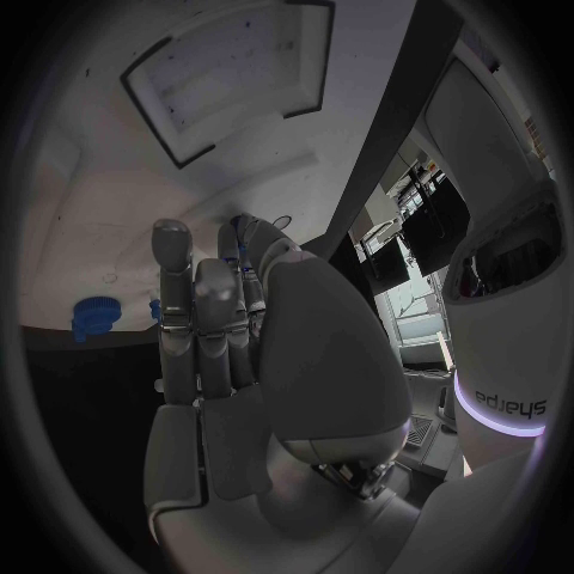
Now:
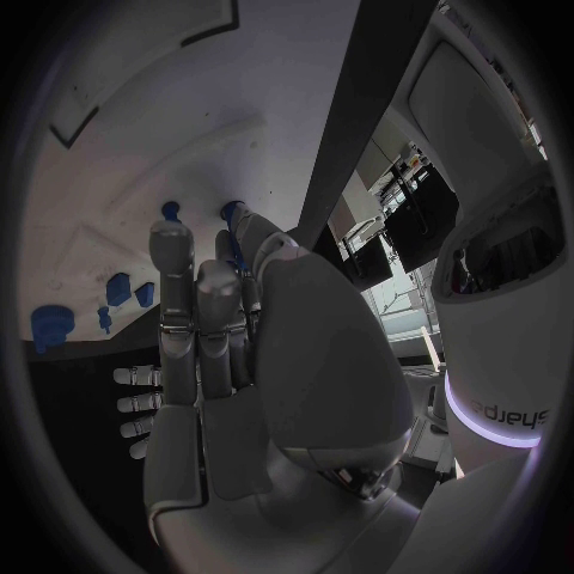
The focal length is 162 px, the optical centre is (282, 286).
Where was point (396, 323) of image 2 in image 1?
[412, 328]
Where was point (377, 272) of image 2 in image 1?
[394, 274]
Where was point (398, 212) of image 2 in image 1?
[416, 215]
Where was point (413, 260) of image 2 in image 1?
[429, 263]
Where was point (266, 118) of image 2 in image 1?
[316, 154]
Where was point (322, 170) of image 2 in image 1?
[351, 187]
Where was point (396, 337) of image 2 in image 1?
[412, 342]
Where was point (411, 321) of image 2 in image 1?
[428, 326]
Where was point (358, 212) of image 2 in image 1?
[376, 215]
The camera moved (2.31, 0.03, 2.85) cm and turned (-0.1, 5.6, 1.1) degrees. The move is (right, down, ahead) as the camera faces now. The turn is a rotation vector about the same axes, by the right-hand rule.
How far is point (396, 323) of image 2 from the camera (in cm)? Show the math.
Same point in image 1: (412, 328)
Lens distortion: too large to triangulate
Depth by eye ≈ 347.1 cm
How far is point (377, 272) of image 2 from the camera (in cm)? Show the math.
Same point in image 1: (394, 274)
Lens distortion: too large to triangulate
Depth by eye ≈ 137.4 cm
